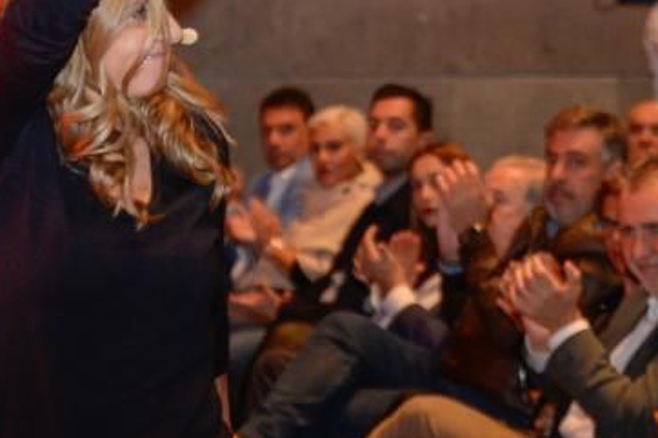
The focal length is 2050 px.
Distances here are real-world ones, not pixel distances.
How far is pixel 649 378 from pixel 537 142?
176 inches

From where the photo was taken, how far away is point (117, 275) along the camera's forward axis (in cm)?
251

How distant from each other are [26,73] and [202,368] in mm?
457

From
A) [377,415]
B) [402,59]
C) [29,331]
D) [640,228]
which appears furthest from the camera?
[402,59]

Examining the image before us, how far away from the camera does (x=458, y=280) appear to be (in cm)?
566

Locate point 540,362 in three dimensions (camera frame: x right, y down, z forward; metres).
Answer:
(0.46, 0.31, 4.43)

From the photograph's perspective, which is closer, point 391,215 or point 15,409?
point 15,409

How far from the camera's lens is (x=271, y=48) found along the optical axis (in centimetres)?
860

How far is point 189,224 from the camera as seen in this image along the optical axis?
8.55ft

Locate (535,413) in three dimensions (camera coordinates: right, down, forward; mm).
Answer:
(499, 471, 4949)

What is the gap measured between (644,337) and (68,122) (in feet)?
7.89

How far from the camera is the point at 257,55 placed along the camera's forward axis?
861 cm

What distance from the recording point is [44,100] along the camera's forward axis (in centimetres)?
250

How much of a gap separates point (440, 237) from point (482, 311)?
0.50 m

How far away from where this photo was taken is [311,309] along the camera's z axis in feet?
20.6

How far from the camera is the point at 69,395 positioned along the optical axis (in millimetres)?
2511

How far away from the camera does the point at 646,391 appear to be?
168 inches

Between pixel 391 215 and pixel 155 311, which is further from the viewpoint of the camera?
pixel 391 215

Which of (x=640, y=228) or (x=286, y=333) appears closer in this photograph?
(x=640, y=228)

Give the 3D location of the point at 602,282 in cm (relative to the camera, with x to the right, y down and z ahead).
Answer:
(72, 17, 536)

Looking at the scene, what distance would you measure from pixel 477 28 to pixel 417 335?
3.40 meters

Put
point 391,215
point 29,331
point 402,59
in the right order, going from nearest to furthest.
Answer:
point 29,331
point 391,215
point 402,59

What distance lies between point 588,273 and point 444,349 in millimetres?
430
